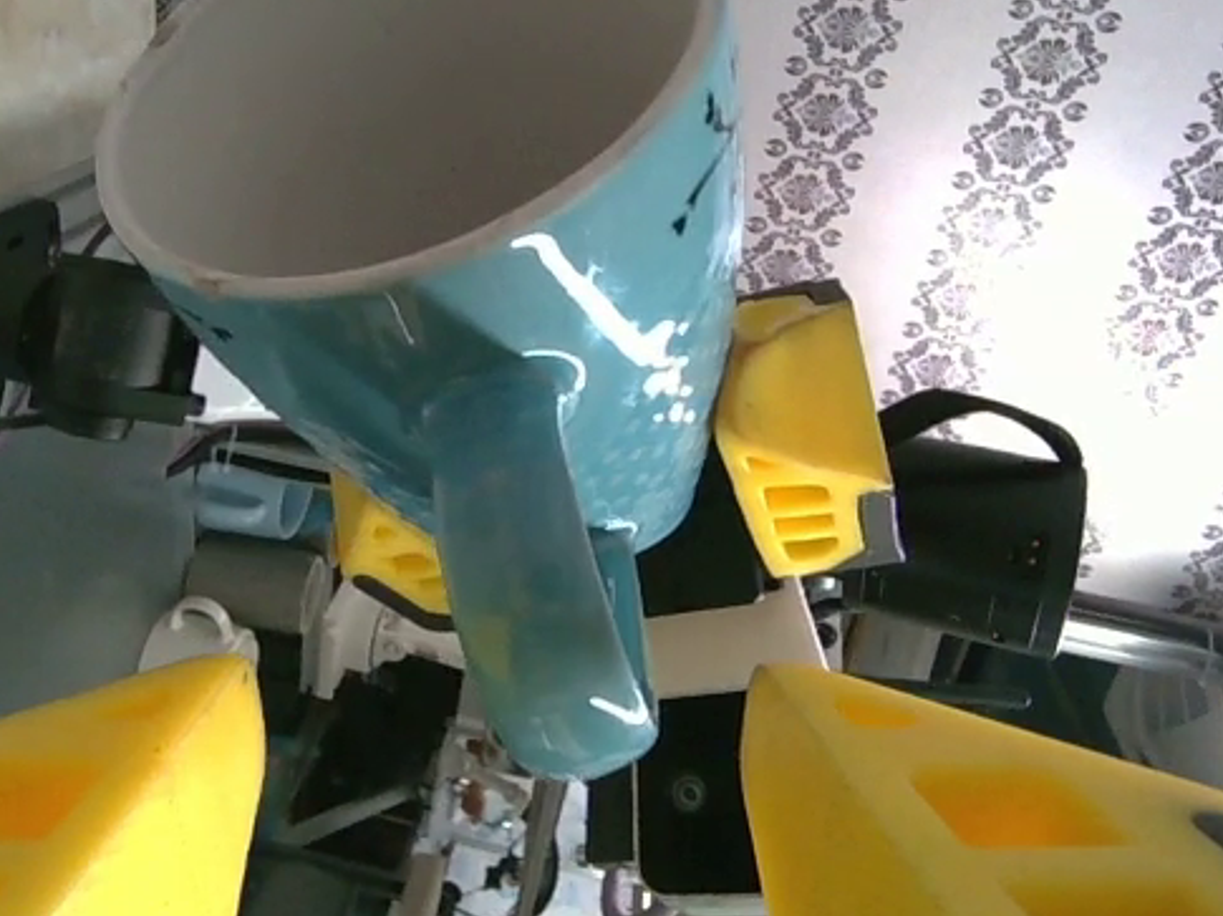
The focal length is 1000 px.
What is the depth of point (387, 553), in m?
0.200
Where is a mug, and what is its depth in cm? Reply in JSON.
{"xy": [419, 165], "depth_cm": 15.5}
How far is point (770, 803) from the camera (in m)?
0.088
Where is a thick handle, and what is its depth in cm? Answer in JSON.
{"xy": [548, 624], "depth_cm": 9.5}
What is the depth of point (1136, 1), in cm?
64.0
